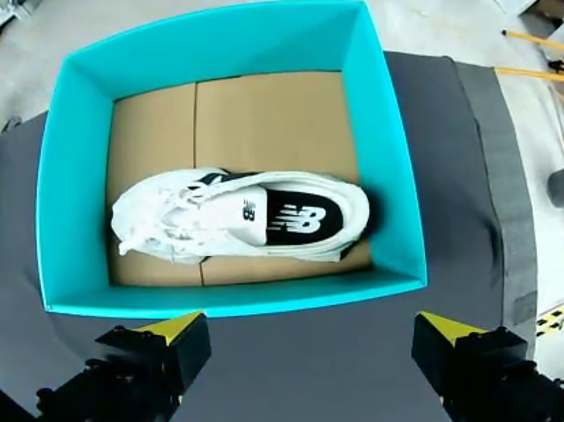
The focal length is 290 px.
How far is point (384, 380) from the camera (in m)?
0.34
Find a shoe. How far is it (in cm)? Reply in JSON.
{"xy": [180, 217], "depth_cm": 25.6}
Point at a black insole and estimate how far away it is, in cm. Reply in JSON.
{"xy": [301, 218], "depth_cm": 30.2}
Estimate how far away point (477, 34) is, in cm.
136.4
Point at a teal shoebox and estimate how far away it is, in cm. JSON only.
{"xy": [308, 34], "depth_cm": 29.4}
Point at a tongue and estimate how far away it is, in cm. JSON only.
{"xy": [239, 211], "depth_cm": 25.6}
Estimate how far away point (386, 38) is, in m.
1.27
